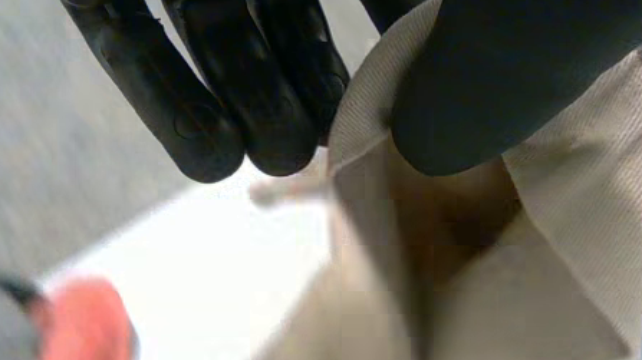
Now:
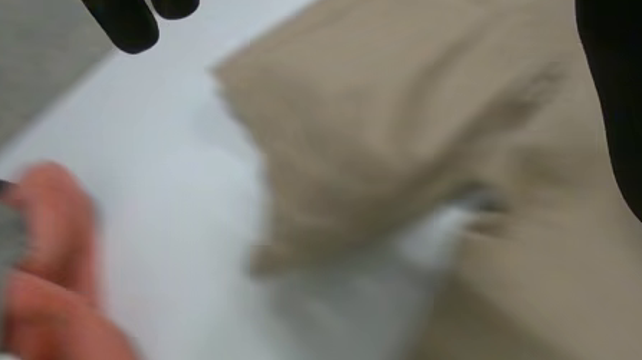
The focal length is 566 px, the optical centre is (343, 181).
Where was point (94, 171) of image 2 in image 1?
[149, 300]
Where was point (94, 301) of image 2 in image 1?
out of view
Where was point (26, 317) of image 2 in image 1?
out of view
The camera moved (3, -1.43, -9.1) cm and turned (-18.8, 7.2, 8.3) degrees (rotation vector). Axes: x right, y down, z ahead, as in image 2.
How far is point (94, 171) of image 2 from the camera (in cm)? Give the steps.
Match in image 1: (149, 300)
Lens distortion: small
With the camera's turn undone = (149, 300) rotated by (18.8, -7.2, -8.3) degrees = (77, 147)
Disparity in y = 147 - 171 = -24 px
Pixels from centre = 147 - 181 = -34 px
Depth = (focal length * move down - pixels from centre * move ahead) / disparity = (566 * (-1.43) - (-34) * (-9.1)) / (-24) = (-809.38 - 309.4) / (-24) = -1118.78 / (-24) = 46.6 cm
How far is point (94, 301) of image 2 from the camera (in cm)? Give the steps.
Match in image 1: out of view, so can't triangulate
Estimated depth ~ 35.2 cm
